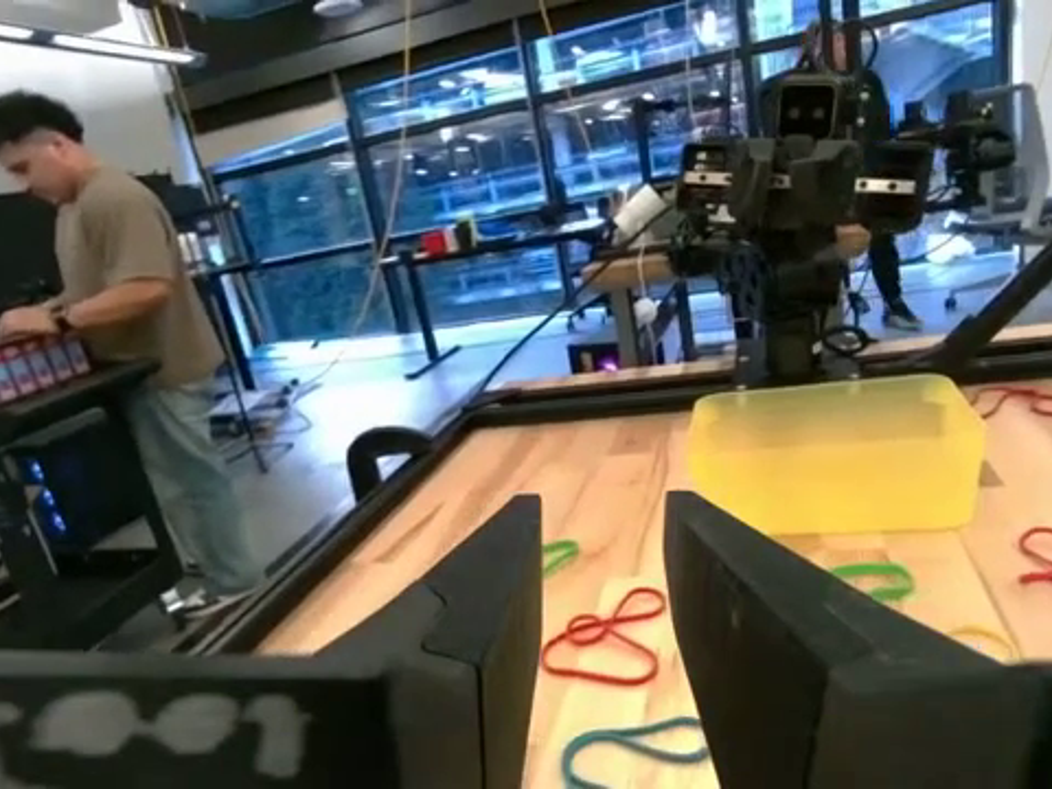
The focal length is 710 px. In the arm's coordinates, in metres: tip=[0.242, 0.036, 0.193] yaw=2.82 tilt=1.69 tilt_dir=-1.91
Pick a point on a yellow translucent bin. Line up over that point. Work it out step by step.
Yellow translucent bin: pixel (836, 448)
Spot straight below the gripper: below the picture
Offset right in the picture ≈ 0.158 m
Offset up in the picture ≈ 0.336 m
Picture right, in the arm's axes = (cos(yaw), sin(yaw)) = (cos(2.82), sin(2.82)) = (-0.949, 0.316)
Picture up, in the arm's axes = (-sin(yaw), cos(yaw)) = (-0.316, -0.949)
Move = offset right × picture right + offset up × picture up = 0.158 × (-0.949, 0.316) + 0.336 × (-0.316, -0.949) = (-0.256, -0.269) m
New position = tip + move = (0.242, 0.036) + (-0.256, -0.269) = (-0.014, -0.233) m
Distance to move = √((-0.256)² + (-0.269)²) = 0.371 m
Lined up before moving (within 0.02 m)? 0.371 ≥ 0.02, so no
